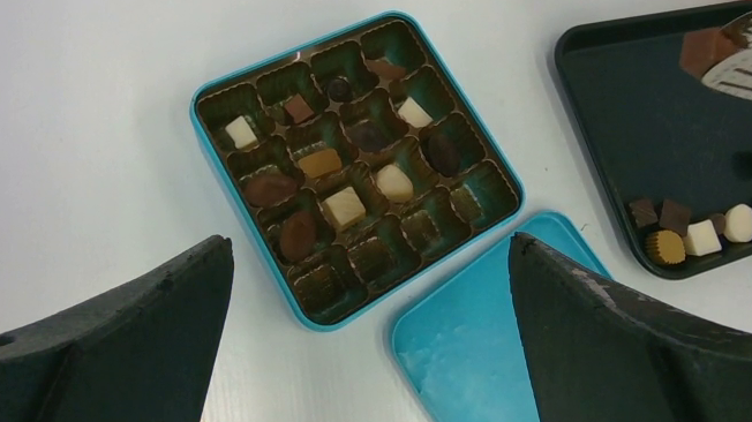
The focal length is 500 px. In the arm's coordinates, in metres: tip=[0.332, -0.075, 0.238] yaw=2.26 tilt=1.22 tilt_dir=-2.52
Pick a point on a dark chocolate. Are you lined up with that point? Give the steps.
Dark chocolate: at (675, 213)
Going straight down, the gripper lands at: (319, 302)
Error right in the picture ≈ 0.306 m
Error up in the picture ≈ 0.080 m
Picture right, in the arm's axes = (cos(yaw), sin(yaw)) = (cos(2.26), sin(2.26)) = (-0.636, 0.772)
Picture up, in the arm's axes = (-sin(yaw), cos(yaw)) = (-0.772, -0.636)
Move = error right × picture right + error up × picture up = 0.306 × (-0.636, 0.772) + 0.080 × (-0.772, -0.636) = (-0.256, 0.185) m
New position = tip + move = (0.332, -0.075) + (-0.256, 0.185) = (0.076, 0.110) m
Distance to move = √((-0.256)² + 0.185²) = 0.316 m
Lined up (within 0.02 m)? 0.316 ≥ 0.02, so no
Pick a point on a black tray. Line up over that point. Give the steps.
Black tray: at (671, 133)
Going straight down, the gripper lands at: (319, 302)
Error right in the picture ≈ 0.334 m
Error up in the picture ≈ 0.164 m
Picture right, in the arm's axes = (cos(yaw), sin(yaw)) = (cos(2.26), sin(2.26)) = (-0.636, 0.772)
Picture up, in the arm's axes = (-sin(yaw), cos(yaw)) = (-0.772, -0.636)
Move = error right × picture right + error up × picture up = 0.334 × (-0.636, 0.772) + 0.164 × (-0.772, -0.636) = (-0.339, 0.154) m
New position = tip + move = (0.332, -0.075) + (-0.339, 0.154) = (-0.007, 0.079) m
Distance to move = √((-0.339)² + 0.154²) = 0.372 m
Lined up before the move (within 0.02 m)? 0.372 ≥ 0.02, so no
